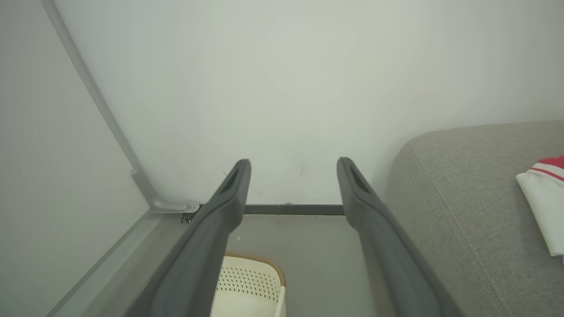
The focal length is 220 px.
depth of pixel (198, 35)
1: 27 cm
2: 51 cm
2
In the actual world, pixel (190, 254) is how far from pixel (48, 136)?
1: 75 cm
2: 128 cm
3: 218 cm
1
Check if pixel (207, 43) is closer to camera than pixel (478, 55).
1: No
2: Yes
1
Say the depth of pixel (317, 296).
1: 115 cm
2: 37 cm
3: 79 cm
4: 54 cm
4
